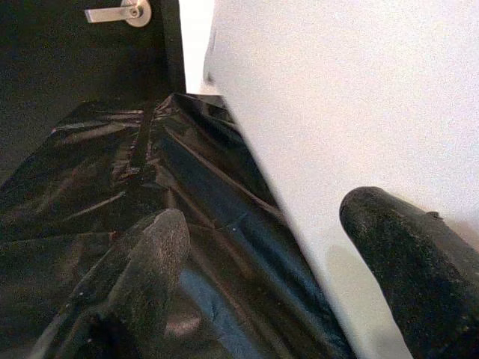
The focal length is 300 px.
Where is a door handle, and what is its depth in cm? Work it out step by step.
Pixel: (120, 12)
Edges: (85, 13), (151, 13)
Apparent size = 151 − 85 = 66 px
Physical size ≈ 13.0 cm
Depth = focal length × physical size / apparent size = 300 × 13.0 / 66 = 59.1 cm
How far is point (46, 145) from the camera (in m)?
0.400
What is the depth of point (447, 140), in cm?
9.8
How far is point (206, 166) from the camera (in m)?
0.353
